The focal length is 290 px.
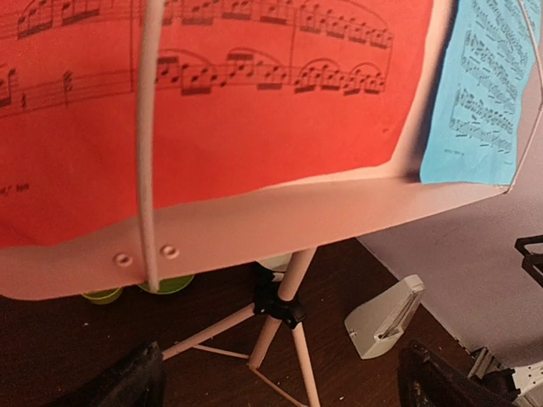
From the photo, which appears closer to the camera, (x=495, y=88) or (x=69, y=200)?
(x=69, y=200)

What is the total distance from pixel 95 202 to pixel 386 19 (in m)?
0.125

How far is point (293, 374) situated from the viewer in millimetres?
477

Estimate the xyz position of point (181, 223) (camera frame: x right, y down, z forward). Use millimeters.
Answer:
(-31, 4, 87)

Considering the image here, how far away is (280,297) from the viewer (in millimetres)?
298

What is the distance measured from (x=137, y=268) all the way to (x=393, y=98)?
124 mm

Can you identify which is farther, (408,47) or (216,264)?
(408,47)

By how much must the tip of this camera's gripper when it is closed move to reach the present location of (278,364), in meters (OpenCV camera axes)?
(-0.001, 0.234, 0.394)

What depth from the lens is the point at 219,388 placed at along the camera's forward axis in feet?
1.391

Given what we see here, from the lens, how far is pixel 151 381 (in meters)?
0.082

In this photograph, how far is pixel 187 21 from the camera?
0.061m

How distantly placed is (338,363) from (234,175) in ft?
1.776

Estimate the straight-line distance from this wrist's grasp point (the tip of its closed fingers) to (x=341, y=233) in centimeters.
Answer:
5.1

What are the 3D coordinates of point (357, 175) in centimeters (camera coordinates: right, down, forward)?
(3.9, -1.8, 13.9)

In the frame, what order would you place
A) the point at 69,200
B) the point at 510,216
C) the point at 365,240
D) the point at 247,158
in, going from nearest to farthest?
the point at 69,200 < the point at 247,158 < the point at 510,216 < the point at 365,240

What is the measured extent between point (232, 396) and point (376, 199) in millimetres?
451

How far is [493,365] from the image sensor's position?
548 millimetres

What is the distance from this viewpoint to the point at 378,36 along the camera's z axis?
0.096 m

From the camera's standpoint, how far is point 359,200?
0.406 feet

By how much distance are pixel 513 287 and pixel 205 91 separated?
76.7cm

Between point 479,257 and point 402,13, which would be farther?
point 479,257

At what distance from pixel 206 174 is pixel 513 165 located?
12.32 inches

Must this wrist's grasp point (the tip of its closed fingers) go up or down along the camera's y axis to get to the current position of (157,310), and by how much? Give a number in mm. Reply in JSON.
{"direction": "down", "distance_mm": 143}

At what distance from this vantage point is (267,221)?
0.321 feet

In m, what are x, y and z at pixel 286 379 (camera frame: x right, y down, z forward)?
(0.014, 0.308, 0.466)

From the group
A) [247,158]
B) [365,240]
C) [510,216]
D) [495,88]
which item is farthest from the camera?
[365,240]

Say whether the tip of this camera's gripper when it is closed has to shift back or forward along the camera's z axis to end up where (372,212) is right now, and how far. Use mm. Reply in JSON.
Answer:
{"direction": "forward", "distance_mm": 26}
